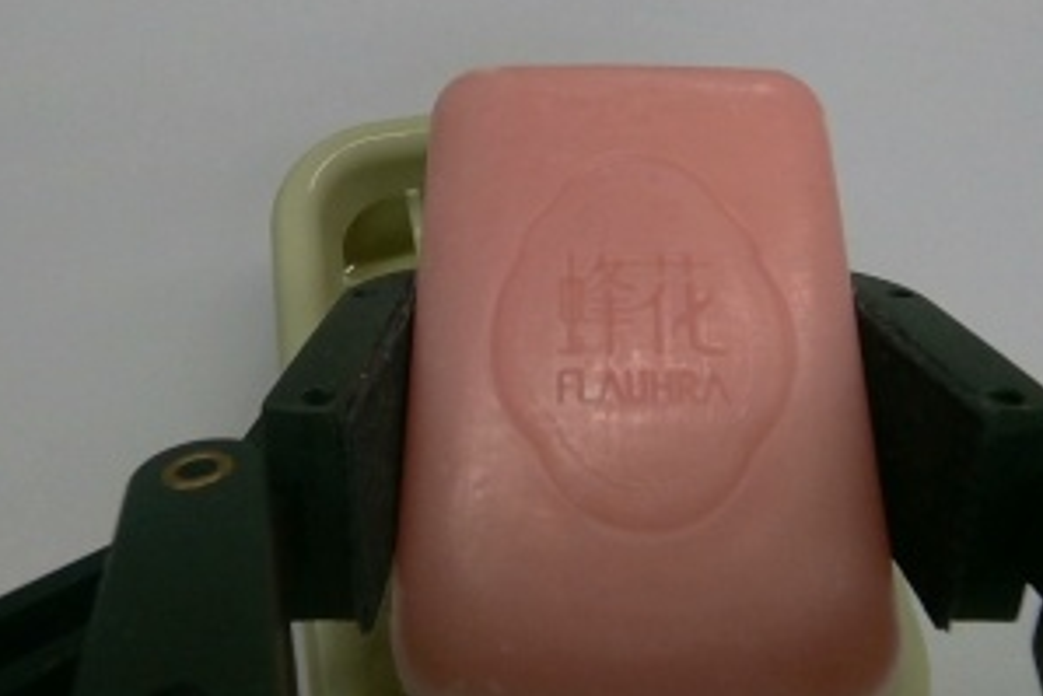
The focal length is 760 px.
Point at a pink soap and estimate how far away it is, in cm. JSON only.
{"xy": [642, 543], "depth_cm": 7.2}
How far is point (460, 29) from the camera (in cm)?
19.3
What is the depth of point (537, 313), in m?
0.080
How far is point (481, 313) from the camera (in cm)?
8.0
